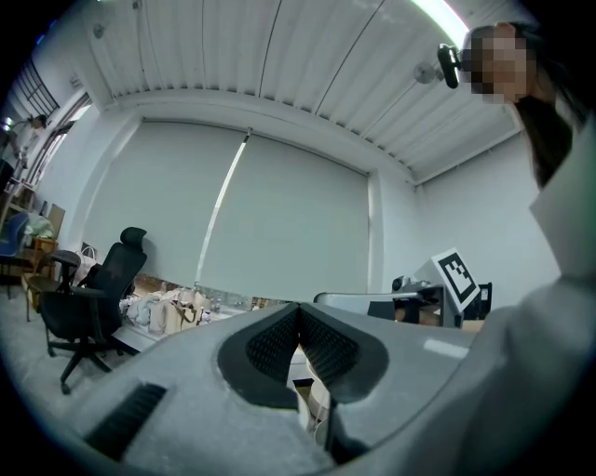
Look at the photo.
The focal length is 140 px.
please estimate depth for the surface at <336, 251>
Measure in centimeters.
148.6 cm
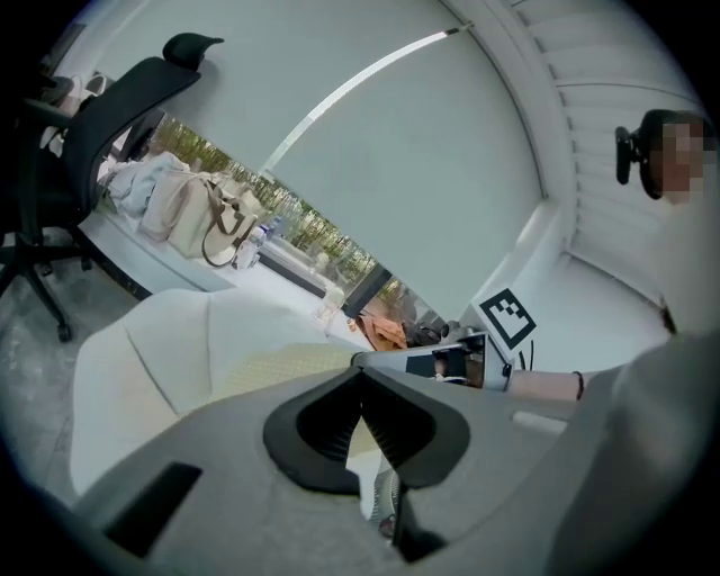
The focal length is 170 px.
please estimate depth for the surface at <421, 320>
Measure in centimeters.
170.4 cm
